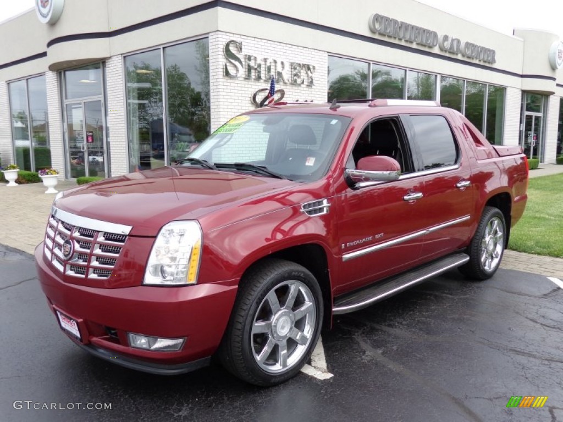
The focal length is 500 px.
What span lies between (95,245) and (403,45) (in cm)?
1464

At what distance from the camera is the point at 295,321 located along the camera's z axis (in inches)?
134

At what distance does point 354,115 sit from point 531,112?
23999mm

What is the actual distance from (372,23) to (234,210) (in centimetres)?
1269

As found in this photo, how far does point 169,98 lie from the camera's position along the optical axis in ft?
39.8

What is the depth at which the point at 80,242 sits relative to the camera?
9.98 feet

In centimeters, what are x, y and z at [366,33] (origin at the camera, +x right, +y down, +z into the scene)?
(244, -509, 1423)

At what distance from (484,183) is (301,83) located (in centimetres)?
784

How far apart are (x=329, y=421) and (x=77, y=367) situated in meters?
1.89

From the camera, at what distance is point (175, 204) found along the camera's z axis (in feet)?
10.0

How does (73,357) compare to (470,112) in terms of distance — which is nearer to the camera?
(73,357)

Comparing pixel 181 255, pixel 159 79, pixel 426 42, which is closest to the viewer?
pixel 181 255

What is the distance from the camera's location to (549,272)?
19.7 ft

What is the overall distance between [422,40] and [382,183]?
13.8 metres

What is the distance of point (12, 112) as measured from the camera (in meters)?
18.7

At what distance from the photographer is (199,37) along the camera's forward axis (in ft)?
35.8

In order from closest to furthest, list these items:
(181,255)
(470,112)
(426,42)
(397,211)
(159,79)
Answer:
(181,255), (397,211), (159,79), (426,42), (470,112)

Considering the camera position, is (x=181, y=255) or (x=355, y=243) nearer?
(x=181, y=255)

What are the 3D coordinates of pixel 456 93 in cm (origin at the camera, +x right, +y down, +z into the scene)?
(657, -442, 1864)

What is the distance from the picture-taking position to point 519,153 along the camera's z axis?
6223 millimetres

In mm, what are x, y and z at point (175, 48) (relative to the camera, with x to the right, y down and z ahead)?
(-2498, -3835, 11688)

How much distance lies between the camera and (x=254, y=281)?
121 inches
